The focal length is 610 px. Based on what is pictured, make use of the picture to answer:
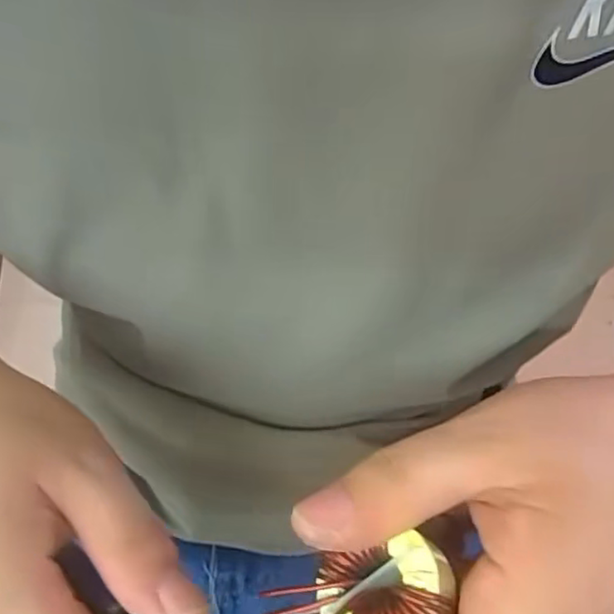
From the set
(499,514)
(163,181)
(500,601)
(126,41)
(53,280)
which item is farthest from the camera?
(53,280)

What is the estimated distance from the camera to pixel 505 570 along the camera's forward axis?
0.158 metres

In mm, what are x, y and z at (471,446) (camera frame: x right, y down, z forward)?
(47, 40, 177)

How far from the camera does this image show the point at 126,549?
177 mm

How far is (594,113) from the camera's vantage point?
204 millimetres

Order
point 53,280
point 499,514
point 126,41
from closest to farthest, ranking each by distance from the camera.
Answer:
point 499,514 < point 126,41 < point 53,280

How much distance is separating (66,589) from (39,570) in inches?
0.40

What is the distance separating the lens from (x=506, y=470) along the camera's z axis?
0.172 m

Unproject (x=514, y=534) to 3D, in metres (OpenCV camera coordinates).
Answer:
(0.056, 0.062, 0.165)

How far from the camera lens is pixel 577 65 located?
194 mm

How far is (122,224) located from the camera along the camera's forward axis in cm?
27.2

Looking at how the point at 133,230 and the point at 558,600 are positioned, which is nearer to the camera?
the point at 558,600

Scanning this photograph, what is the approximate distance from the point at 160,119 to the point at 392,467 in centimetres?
15.5

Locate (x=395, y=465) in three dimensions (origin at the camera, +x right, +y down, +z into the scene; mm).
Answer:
(25, 46, 174)

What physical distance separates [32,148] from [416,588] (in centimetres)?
22.3

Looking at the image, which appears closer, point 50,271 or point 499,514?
point 499,514

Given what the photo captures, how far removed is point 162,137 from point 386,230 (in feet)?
0.306

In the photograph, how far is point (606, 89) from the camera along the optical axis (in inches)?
7.84

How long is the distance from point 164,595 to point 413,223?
15.4cm

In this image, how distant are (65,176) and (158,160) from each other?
1.78 inches

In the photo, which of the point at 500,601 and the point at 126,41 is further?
the point at 126,41

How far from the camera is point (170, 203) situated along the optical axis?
0.260m

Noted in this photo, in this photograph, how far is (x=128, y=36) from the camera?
0.217m
